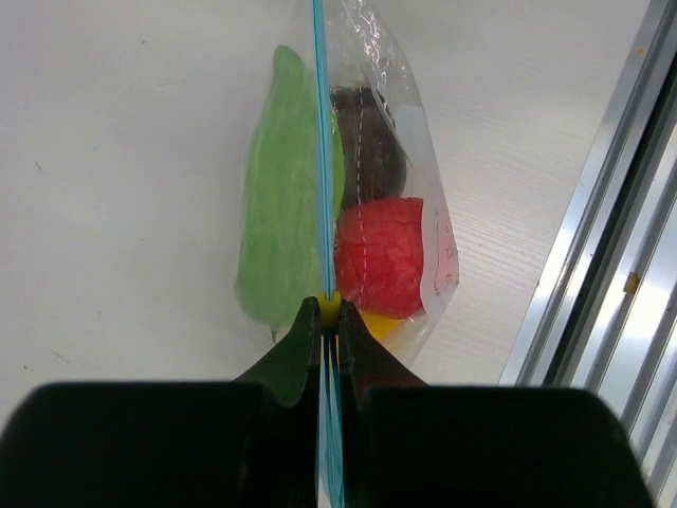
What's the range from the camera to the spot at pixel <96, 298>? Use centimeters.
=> Roughly 32.1 centimetres
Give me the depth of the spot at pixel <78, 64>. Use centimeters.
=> Roughly 32.6 centimetres
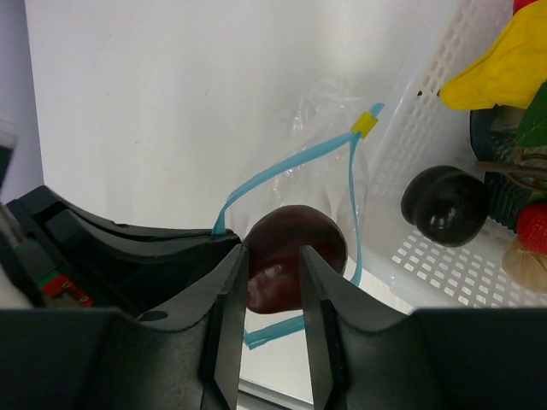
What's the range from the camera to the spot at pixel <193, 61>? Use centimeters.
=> Roughly 44.8 centimetres
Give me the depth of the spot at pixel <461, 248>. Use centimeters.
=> Roughly 28.6 centimetres
